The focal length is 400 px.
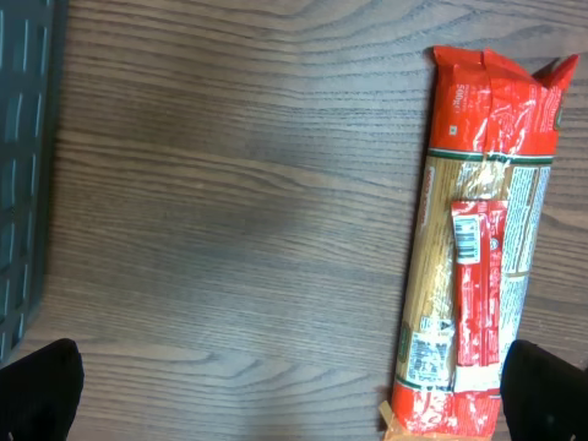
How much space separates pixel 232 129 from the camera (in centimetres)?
27.9

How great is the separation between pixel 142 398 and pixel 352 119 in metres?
0.29

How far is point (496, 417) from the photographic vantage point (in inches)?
12.65

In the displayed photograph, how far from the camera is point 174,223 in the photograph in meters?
0.30

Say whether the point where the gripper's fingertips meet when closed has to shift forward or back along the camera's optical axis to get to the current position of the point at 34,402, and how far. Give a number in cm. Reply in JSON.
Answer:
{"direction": "back", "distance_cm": 1.8}

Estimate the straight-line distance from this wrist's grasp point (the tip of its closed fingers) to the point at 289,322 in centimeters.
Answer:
23.2

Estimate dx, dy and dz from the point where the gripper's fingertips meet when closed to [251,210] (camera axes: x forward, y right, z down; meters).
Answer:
(0.200, -0.029, -0.042)

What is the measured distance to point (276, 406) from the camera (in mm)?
343

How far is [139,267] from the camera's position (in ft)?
1.00

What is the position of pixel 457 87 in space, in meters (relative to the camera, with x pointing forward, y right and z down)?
(0.252, 0.103, -0.084)

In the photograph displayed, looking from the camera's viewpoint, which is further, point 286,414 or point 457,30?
point 286,414

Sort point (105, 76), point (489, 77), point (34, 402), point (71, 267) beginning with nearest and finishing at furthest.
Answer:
point (34, 402) → point (489, 77) → point (105, 76) → point (71, 267)

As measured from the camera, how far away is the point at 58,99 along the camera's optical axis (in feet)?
0.88

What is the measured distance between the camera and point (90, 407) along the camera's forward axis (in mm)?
340

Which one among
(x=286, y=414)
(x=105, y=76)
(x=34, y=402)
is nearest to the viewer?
(x=34, y=402)

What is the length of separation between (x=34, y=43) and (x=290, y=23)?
0.15 m

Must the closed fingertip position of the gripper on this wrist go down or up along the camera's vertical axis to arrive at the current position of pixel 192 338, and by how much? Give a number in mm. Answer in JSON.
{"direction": "down", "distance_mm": 63}

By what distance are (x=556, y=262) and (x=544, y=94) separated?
140mm

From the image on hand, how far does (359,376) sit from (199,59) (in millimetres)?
278

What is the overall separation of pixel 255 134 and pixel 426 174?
123mm

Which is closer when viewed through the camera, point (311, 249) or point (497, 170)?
point (497, 170)

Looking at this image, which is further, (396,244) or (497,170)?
(396,244)

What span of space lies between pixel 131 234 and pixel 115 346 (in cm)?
10.0

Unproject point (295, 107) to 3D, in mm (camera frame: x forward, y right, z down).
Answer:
(276, 1, -79)

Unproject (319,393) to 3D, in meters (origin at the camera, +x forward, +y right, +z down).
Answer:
(0.341, 0.021, 0.149)

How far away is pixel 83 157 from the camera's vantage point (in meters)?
0.28

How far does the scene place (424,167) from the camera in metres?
0.28
